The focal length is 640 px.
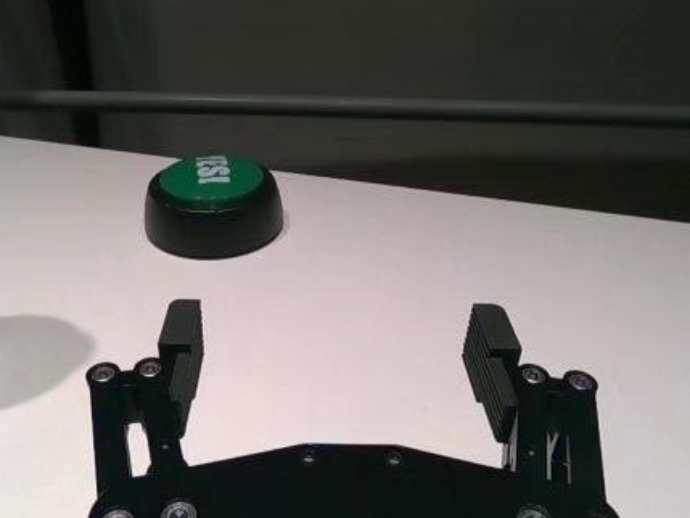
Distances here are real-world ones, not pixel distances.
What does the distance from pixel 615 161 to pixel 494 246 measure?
0.577 meters

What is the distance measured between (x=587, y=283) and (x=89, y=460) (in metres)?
0.257

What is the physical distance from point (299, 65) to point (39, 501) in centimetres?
69.5

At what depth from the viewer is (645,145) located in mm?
850

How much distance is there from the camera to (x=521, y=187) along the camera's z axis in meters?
0.899

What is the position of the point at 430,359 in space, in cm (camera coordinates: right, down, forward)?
(3.7, 4.5, 28.8)

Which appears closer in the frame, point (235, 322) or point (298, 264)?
point (235, 322)

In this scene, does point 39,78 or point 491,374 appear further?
point 39,78

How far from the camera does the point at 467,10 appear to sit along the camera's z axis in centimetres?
76.9

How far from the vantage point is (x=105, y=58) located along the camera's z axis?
2.770 feet

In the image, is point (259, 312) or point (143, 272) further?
point (143, 272)

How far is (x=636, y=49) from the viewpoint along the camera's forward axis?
30.69 inches

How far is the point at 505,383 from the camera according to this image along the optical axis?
14.4cm

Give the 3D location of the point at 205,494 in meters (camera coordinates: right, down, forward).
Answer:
(-0.023, 0.038, 0.103)

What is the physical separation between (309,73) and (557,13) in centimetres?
30.8

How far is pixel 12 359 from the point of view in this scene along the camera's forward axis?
0.898 ft

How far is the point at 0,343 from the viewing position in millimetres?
283

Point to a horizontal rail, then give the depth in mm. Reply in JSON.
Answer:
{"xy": [418, 111], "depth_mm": 702}
